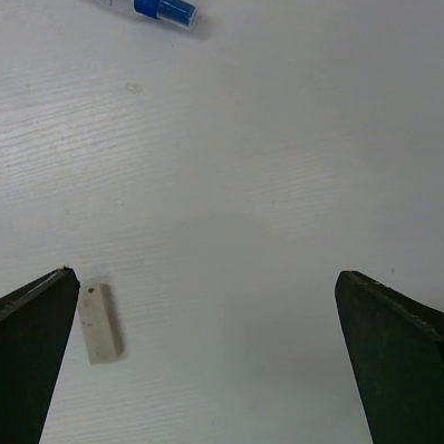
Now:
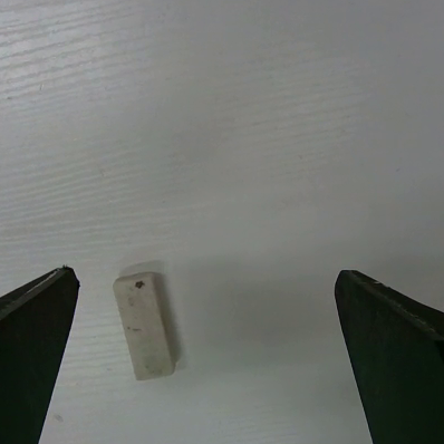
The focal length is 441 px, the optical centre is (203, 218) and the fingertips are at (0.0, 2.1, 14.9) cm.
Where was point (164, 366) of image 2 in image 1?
[110, 353]
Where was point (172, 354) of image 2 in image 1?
[116, 344]
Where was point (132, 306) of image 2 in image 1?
[86, 307]
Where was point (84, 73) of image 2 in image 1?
[56, 147]
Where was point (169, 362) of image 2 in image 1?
[113, 350]
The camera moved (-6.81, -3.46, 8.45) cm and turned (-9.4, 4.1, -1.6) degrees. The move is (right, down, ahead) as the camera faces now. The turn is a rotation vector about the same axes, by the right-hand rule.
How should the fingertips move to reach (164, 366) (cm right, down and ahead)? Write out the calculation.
Match in image 1: (110, 353)
Lens distortion: small
Without the rotation = (110, 353) rotated by (9.4, -4.1, 1.6) degrees = (78, 276)
Disparity in y = 276 − 366 = -90 px
Pixels from centre = 276 − 218 = 58 px
Depth = (focal length × move down − pixels from centre × move ahead) ÷ disparity = (441 × (-3.46) − 58 × 8.45) ÷ (-90) = (-1525.86 − 490.1) ÷ (-90) = -2015.96 ÷ (-90) = 22.4 cm
Right of the camera = (x − centre x) × depth ÷ focal length = (164 − 203) × 22.4 ÷ 441 = -2.0 cm
Down from the camera = (y − centre y) × depth ÷ focal length = (366 − 218) × 22.4 ÷ 441 = 7.5 cm
From the fingertips = (right, down, depth) − fingertips = (-2.0, 7.5, 22.4) − (0.0, 2.1, 14.9) = (-2.0, 5.4, 7.5) cm
Between the fingers? no
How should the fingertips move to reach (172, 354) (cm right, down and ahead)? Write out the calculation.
Match in image 1: (116, 344)
Lens distortion: small
Without the rotation = (116, 344) rotated by (9.4, -4.1, 1.6) degrees = (84, 267)
Disparity in x = 84 − 172 = -88 px
Pixels from centre = 84 − 203 = -119 px
Depth = (focal length × move right − pixels from centre × move ahead) ÷ disparity = (441 × (-6.81) − (-119) × 8.45) ÷ (-88) = (-3003.21 − (-1005.55)) ÷ (-88) = -1997.66 ÷ (-88) = 22.7 cm
Right of the camera = (x − centre x) × depth ÷ focal length = (172 − 203) × 22.7 ÷ 441 = -1.6 cm
Down from the camera = (y − centre y) × depth ÷ focal length = (354 − 218) × 22.7 ÷ 441 = 7.0 cm
From the fingertips = (right, down, depth) − fingertips = (-1.6, 7.0, 22.7) − (0.0, 2.1, 14.9) = (-1.6, 4.9, 7.8) cm
Between the fingers? no
